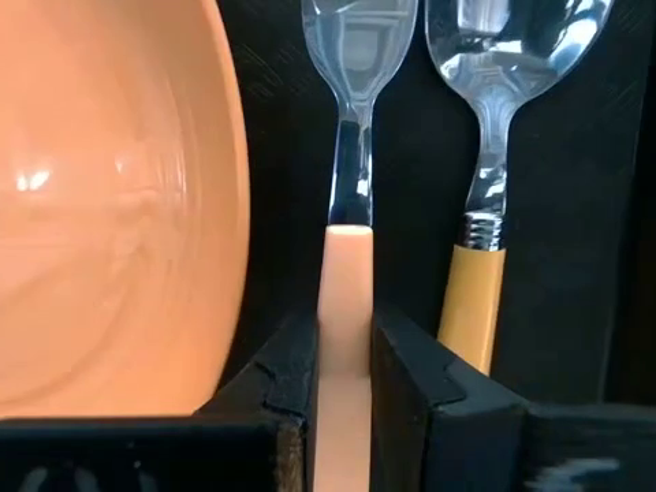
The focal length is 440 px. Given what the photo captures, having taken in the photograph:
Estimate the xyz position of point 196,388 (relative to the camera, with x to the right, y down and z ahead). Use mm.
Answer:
(-35, 37, 114)

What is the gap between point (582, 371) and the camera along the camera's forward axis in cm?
13.6

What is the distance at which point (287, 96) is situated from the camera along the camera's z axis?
4.93 inches

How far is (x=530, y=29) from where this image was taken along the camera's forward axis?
110 millimetres

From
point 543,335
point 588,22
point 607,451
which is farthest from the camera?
point 543,335

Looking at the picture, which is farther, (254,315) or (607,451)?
(254,315)

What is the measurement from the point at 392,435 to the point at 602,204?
91mm

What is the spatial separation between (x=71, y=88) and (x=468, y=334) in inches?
5.42

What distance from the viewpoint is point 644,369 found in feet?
0.428

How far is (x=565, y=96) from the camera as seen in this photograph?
0.120 meters

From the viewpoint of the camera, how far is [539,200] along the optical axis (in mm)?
126

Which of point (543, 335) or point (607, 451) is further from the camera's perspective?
point (543, 335)

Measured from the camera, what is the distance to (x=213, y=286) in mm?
113

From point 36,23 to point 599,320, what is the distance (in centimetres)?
18.5

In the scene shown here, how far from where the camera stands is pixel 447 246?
13.1 cm

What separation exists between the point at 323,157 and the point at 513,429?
9.8cm

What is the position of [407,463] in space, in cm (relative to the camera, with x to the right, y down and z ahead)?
(1.2, 3.3, 6.9)
